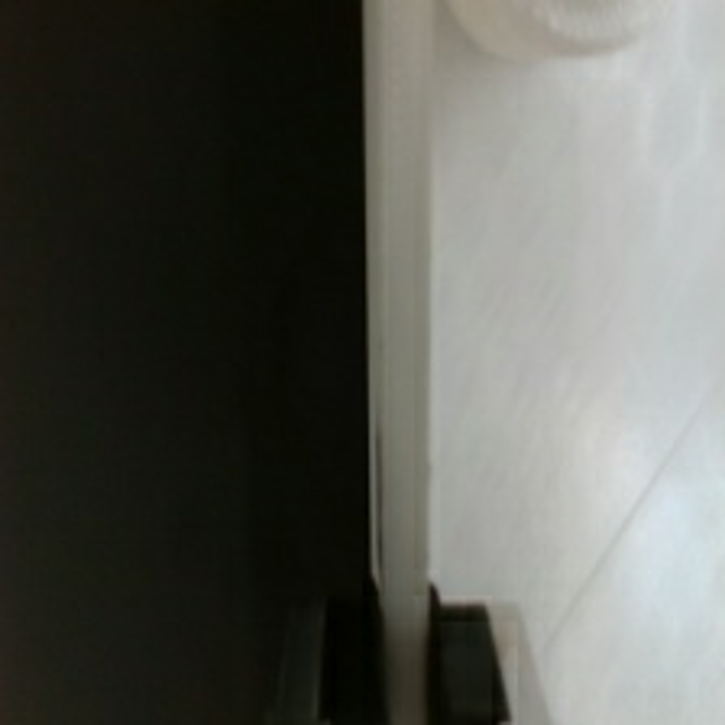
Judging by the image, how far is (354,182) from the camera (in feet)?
0.33

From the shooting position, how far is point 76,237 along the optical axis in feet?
0.33

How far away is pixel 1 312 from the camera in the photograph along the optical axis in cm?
10.2

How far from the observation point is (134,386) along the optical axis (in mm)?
107

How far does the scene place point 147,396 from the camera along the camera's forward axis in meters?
0.11

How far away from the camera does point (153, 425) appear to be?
109 millimetres

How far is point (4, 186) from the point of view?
98 mm

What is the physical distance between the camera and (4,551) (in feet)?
0.37

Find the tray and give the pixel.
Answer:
(399,341)
